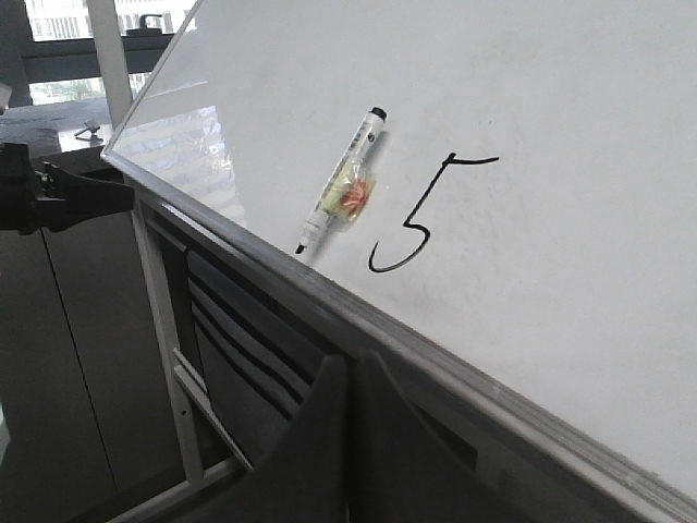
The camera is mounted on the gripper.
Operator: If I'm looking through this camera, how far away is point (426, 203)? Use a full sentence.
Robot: Seen from the camera, point (426, 203) lies at a depth of 37.8 cm.
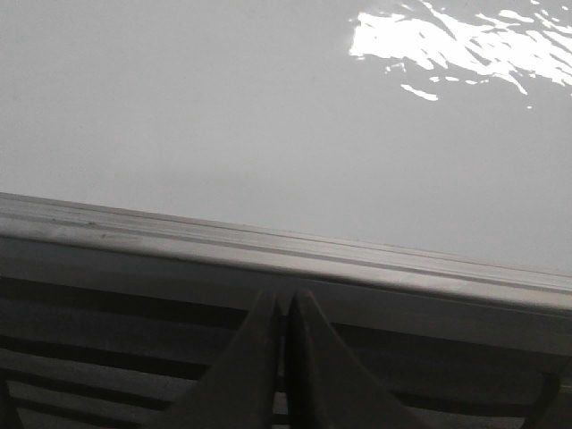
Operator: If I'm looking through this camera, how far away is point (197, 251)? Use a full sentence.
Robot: Seen from the camera, point (197, 251) lies at a depth of 20.6 cm.
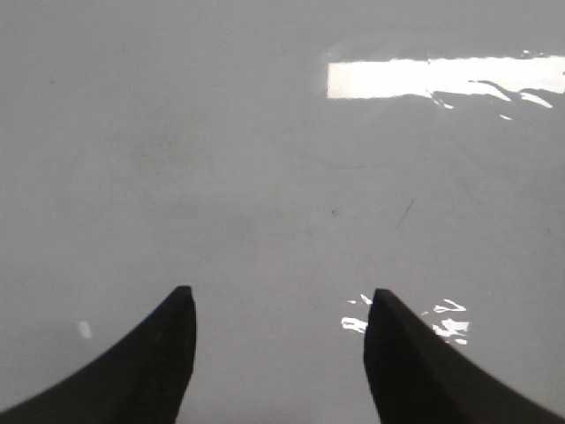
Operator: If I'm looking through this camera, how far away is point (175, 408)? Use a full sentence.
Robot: Seen from the camera, point (175, 408) lies at a depth of 9.7 cm.
